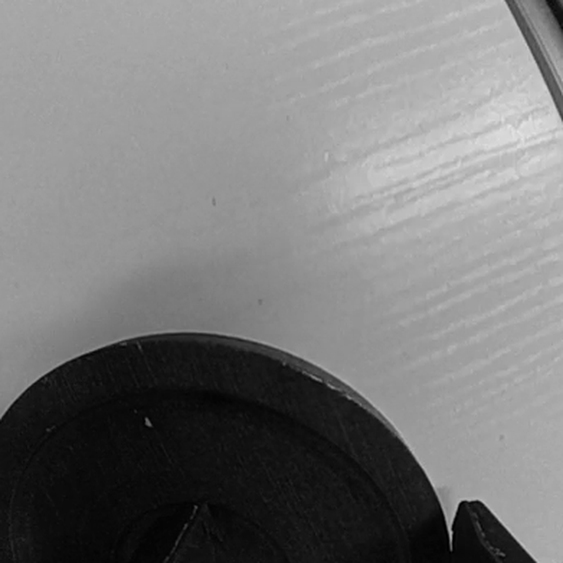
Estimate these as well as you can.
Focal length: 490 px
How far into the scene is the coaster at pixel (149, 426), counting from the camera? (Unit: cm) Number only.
8.5
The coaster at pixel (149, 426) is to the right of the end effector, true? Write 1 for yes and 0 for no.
0
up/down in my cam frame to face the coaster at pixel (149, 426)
up
